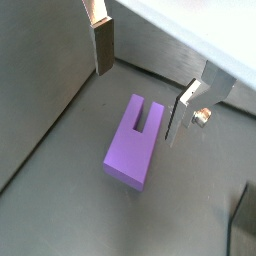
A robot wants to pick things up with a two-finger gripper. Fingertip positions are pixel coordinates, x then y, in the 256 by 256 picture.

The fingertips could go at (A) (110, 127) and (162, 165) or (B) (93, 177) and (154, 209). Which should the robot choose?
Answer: A

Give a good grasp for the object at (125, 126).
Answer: [[113, 129], [161, 151]]

